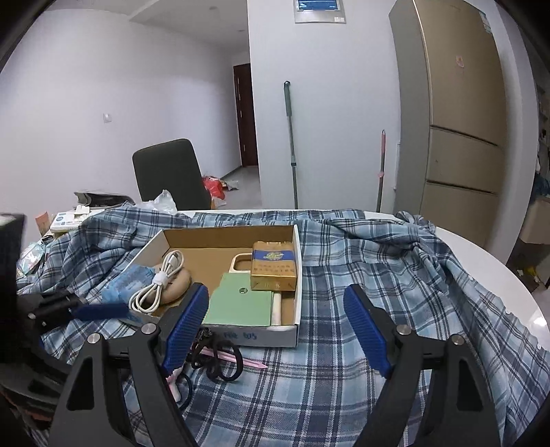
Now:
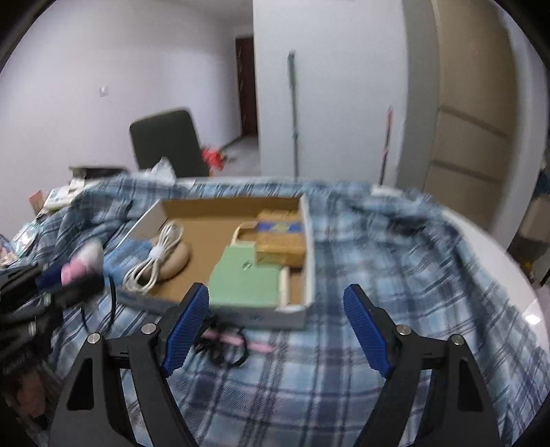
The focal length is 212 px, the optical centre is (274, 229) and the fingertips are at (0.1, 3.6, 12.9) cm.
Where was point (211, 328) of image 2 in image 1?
[208, 346]
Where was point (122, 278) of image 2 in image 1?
[127, 300]
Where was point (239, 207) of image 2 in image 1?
[236, 238]
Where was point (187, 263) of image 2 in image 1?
[188, 288]
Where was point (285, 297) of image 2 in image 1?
[278, 319]
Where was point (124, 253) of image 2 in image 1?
[130, 277]
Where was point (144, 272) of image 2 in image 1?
[148, 295]
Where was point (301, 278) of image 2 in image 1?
[294, 301]
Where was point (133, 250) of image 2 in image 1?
[138, 275]
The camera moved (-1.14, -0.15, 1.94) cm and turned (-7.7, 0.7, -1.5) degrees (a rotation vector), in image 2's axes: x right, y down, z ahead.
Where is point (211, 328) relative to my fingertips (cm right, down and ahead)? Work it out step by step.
Match in image 1: (208, 346)
Lens distortion: too large to triangulate
Depth ≈ 16.6 cm
Right of the camera ≈ -5.5 cm
Down from the camera ≈ 8.7 cm
Offset = (right, down, depth) - fingertips = (-5.5, 8.7, 16.6) - (0.1, 3.6, 12.9) = (-5.6, 5.1, 3.7) cm
Is that point where the fingertips would close? no
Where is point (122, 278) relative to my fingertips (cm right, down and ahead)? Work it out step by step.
Match in image 1: (127, 300)
Lens distortion: too large to triangulate
Depth ≈ 17.8 cm
Right of the camera ≈ -16.2 cm
Down from the camera ≈ 5.2 cm
Offset = (right, down, depth) - fingertips = (-16.2, 5.2, 17.8) - (0.1, 3.6, 12.9) = (-16.3, 1.6, 4.9) cm
Is that point where the fingertips would close? no
